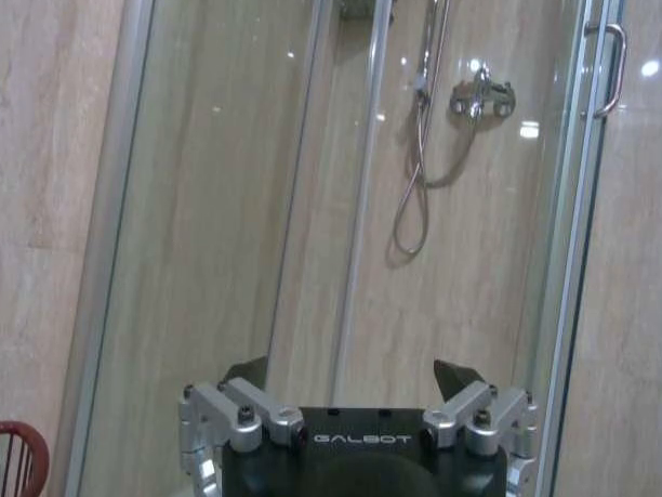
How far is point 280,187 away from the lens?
1196mm

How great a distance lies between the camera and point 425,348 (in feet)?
4.006

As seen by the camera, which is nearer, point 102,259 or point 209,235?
point 102,259

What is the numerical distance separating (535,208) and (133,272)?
1149 millimetres

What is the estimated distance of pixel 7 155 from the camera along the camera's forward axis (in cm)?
51.9

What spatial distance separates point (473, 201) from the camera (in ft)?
3.965

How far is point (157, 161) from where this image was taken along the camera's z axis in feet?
2.347

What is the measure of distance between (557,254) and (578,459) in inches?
22.27

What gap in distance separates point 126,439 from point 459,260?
1016 mm

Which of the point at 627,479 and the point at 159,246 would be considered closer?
the point at 159,246

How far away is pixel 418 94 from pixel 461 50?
0.213 meters

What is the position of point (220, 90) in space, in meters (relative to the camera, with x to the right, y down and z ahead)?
(-0.271, -0.290, 0.869)

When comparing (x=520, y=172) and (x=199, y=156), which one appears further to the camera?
(x=520, y=172)

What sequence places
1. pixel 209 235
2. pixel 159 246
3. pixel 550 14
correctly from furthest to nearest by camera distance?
pixel 550 14 > pixel 209 235 > pixel 159 246

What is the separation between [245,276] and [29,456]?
58.8 centimetres

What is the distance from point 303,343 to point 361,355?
23.9 cm

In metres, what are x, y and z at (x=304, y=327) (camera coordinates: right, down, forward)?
(-0.103, 0.229, 1.383)

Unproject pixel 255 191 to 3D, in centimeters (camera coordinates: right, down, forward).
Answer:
(-22.5, -13.0, 106.9)

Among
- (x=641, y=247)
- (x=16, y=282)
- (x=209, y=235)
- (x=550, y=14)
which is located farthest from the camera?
(x=550, y=14)

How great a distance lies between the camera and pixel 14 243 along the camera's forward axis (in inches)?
21.16

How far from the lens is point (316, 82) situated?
133.1 cm

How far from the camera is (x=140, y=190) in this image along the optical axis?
675 mm

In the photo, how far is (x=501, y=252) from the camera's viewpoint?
3.814 ft
